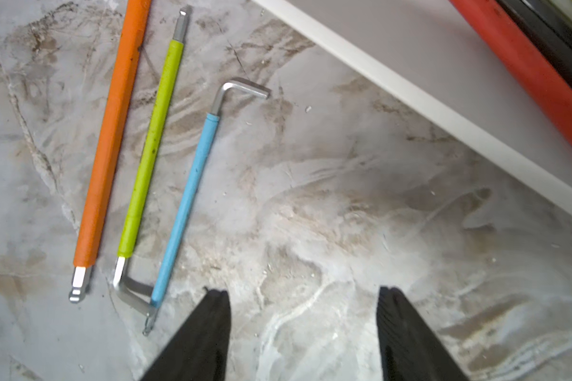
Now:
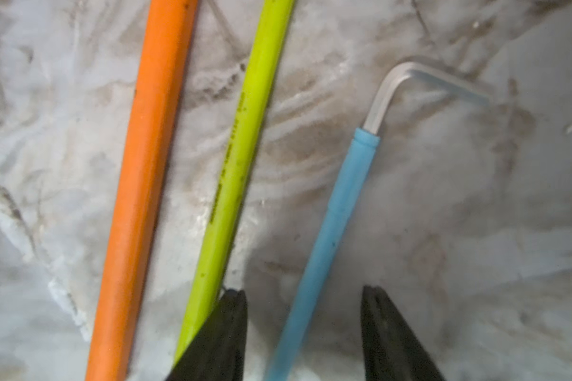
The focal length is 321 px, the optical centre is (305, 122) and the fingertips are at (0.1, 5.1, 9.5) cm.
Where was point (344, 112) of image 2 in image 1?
[206, 106]
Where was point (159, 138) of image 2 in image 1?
[118, 122]
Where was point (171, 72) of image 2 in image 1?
[124, 91]
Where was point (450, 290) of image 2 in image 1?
[258, 196]
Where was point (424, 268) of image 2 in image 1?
[245, 185]
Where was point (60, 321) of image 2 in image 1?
[66, 227]
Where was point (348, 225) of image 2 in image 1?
[207, 163]
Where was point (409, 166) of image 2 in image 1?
[236, 132]
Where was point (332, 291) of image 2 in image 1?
[201, 200]
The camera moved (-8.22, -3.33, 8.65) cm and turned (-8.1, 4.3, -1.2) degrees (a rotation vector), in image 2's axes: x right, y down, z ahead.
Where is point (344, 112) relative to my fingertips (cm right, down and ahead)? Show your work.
Same point in image 1: (206, 106)
Lens distortion: small
Without the rotation = (206, 106) rotated by (8.1, -4.3, 1.2) degrees = (178, 56)
Disparity in x = 178 - 344 = -166 px
Pixels from centre = 178 - 305 = -127 px
Depth = (focal length * move right - pixels from centre * move ahead) / disparity = (321 * (-8.22) - (-127) * 8.65) / (-166) = (-2638.62 - (-1098.55)) / (-166) = -1540.07 / (-166) = 9.3 cm
Right of the camera = (x - centre x) * depth / focal length = (344 - 305) * 9.3 / 321 = 1.1 cm
Down from the camera = (y - centre y) * depth / focal length = (112 - 122) * 9.3 / 321 = -0.3 cm
Offset = (right, down, depth) - fingertips = (1.1, -0.3, 9.3) - (0.1, 5.1, 9.5) = (1.0, -5.4, -0.2) cm
Is that point where the fingertips would close? no
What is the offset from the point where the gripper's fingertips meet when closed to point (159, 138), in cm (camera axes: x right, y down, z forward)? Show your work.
Same point in image 1: (118, 122)
Lens distortion: small
Without the rotation = (118, 122) rotated by (8.1, -4.3, 1.2) degrees = (82, 71)
Disparity in x = 82 - 159 = -77 px
Pixels from centre = 82 - 305 = -223 px
Depth = (focal length * move right - pixels from centre * move ahead) / disparity = (321 * (-8.22) - (-223) * 8.65) / (-77) = (-2638.62 - (-1928.95)) / (-77) = -709.67 / (-77) = 9.2 cm
Right of the camera = (x - centre x) * depth / focal length = (159 - 305) * 9.2 / 321 = -4.2 cm
Down from the camera = (y - centre y) * depth / focal length = (138 - 122) * 9.2 / 321 = 0.5 cm
Offset = (right, down, depth) - fingertips = (-4.2, 0.5, 9.2) - (0.1, 5.1, 9.5) = (-4.3, -4.6, -0.3) cm
Is that point where the fingertips would close? no
